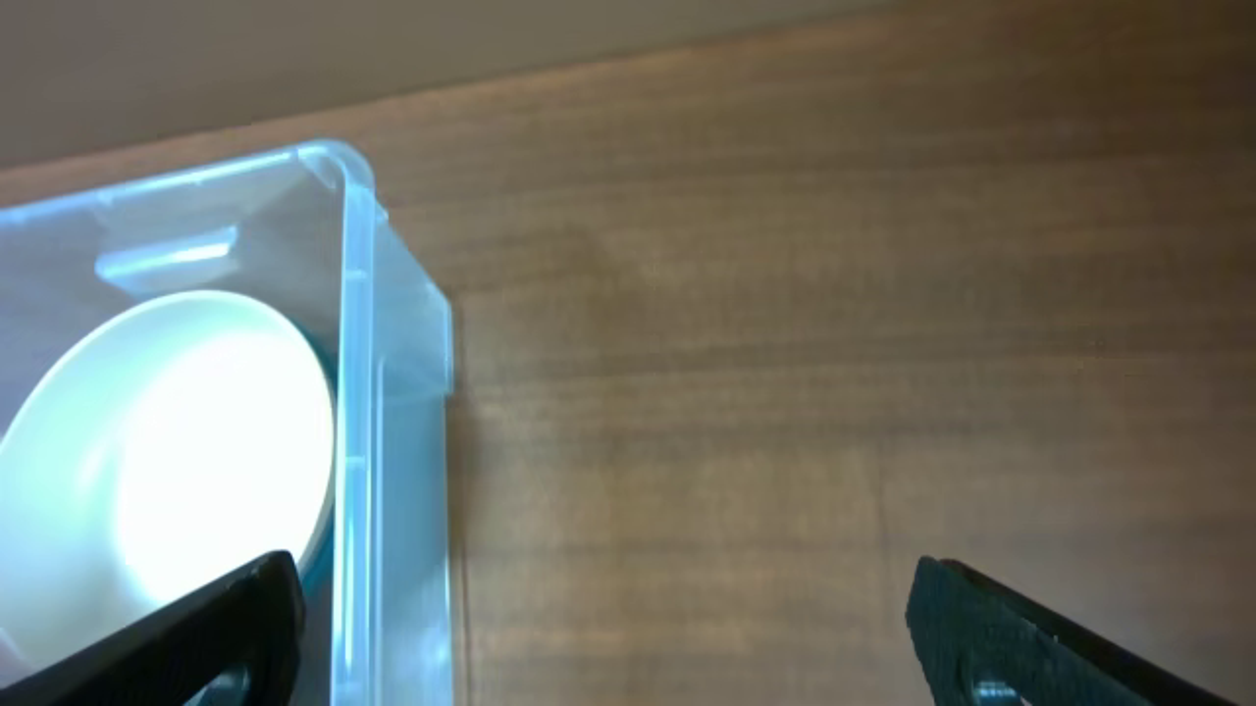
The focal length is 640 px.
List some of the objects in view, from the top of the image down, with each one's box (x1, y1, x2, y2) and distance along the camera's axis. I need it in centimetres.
clear plastic bin: [0, 141, 451, 706], 32.6 cm
white bowl: [0, 290, 334, 669], 37.4 cm

